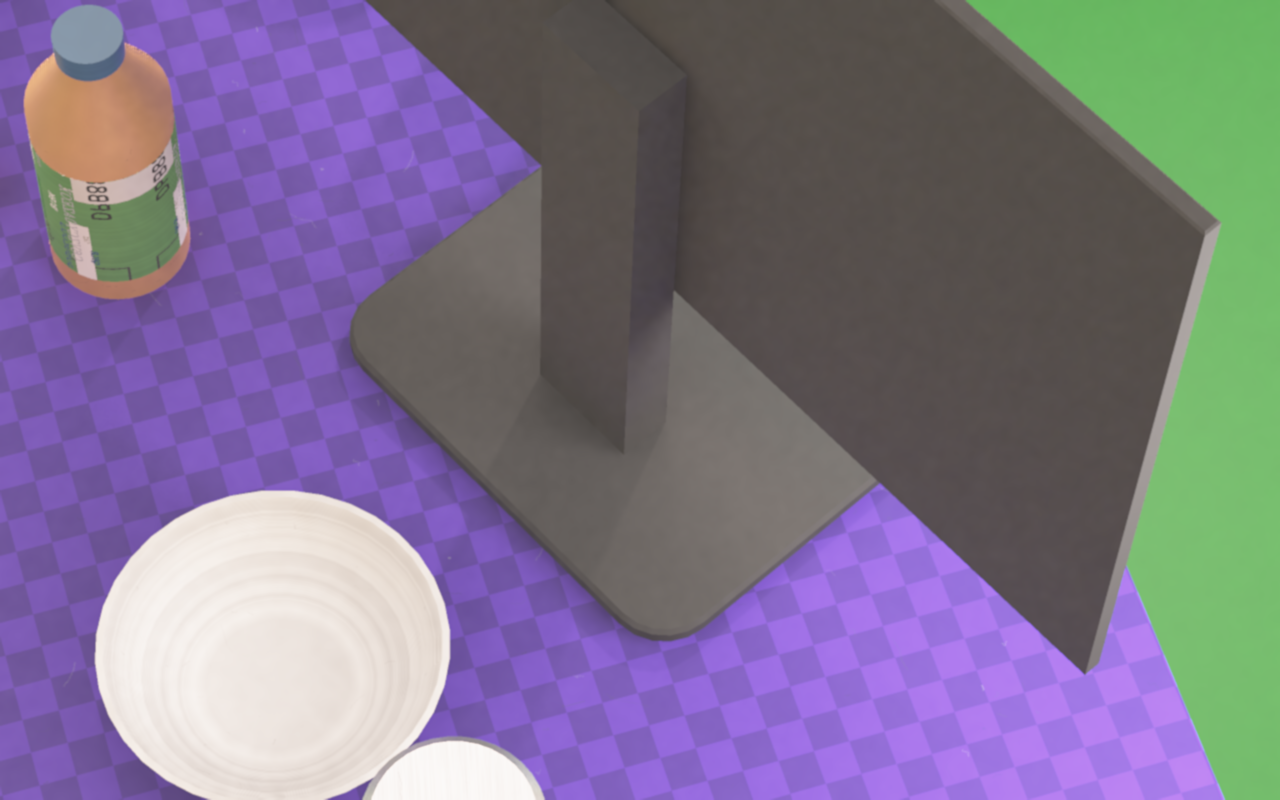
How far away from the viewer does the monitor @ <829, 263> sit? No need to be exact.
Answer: 5 ft
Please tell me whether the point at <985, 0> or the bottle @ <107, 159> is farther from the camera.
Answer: the point at <985, 0>
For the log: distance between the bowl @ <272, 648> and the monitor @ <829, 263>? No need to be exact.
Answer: 1 ft
